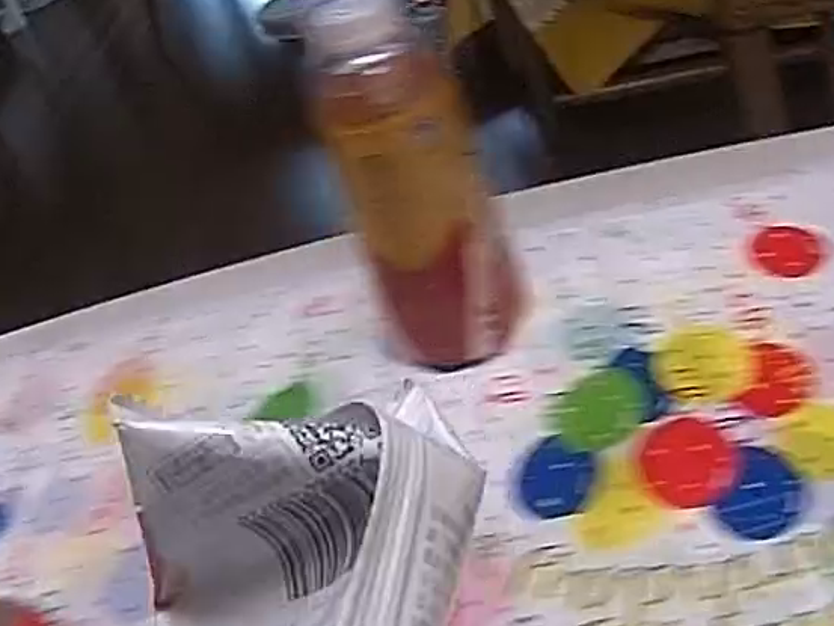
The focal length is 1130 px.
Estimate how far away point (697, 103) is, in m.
2.014
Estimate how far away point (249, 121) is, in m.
2.794
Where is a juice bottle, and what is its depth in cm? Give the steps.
Pixel: (392, 119)
Endpoints: (348, 199), (475, 155)
Size in the image = sqrt((475 - 348)^2 + (199 - 155)^2) = 134 px
Physical size: about 6.0 cm
Depth = focal length * physical size / size in the image = 1130 * 6.0 / 134 = 50.6 cm
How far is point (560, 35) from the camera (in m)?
1.934
